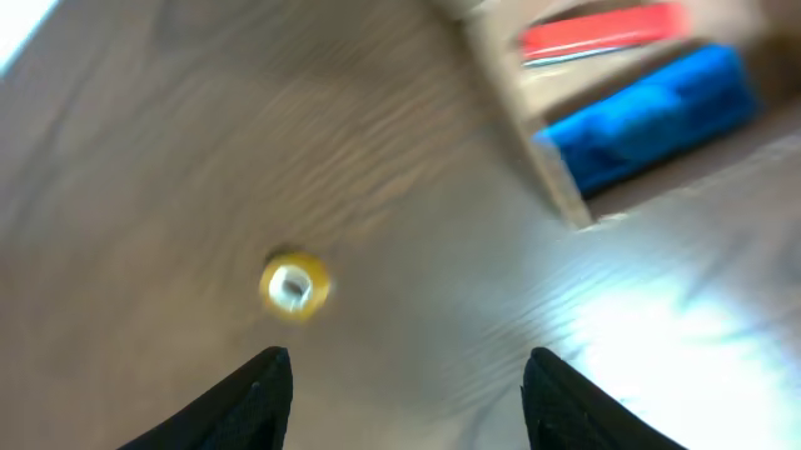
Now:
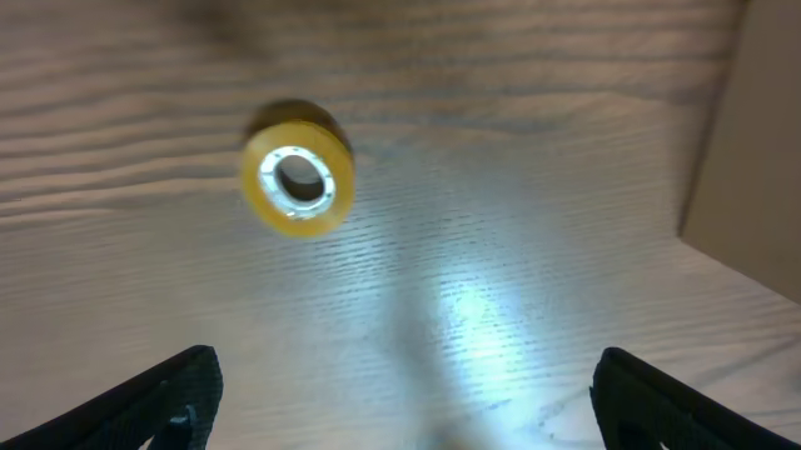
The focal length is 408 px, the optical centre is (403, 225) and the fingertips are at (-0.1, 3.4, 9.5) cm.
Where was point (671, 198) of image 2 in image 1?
[514, 182]
